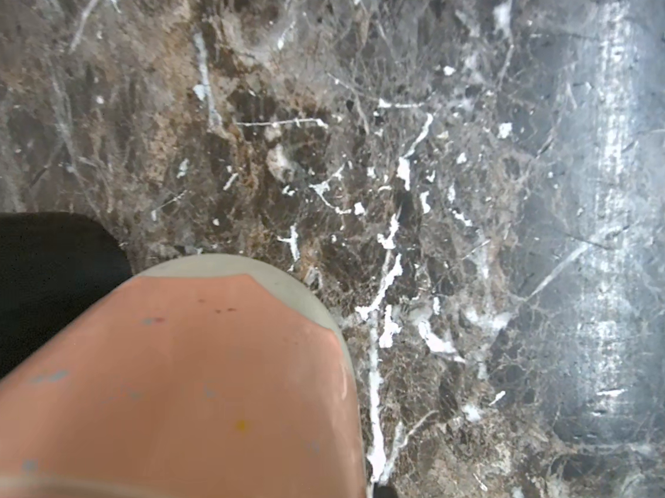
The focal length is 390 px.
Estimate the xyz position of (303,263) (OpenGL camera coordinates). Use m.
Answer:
(-0.014, -0.008, -0.195)

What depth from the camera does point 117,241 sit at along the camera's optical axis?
0.224m

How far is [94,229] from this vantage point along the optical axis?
0.218 meters

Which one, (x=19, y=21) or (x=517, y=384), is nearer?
(x=517, y=384)

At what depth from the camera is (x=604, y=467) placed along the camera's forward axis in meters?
0.164

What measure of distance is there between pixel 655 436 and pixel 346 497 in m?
0.165

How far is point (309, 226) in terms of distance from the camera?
0.192m

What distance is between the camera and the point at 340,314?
0.628 ft

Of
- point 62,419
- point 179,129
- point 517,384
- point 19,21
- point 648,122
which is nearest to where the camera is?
point 62,419

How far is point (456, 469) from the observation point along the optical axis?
0.182 m

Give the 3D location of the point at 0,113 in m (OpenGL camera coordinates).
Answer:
(-0.184, 0.069, -0.237)

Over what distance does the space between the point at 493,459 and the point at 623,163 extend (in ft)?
0.439

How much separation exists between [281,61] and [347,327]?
0.119m

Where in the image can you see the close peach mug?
[159,419]

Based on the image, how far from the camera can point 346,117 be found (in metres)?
0.182

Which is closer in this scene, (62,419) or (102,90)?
(62,419)

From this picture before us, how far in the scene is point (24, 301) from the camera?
0.167m

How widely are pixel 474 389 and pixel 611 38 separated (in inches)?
5.68
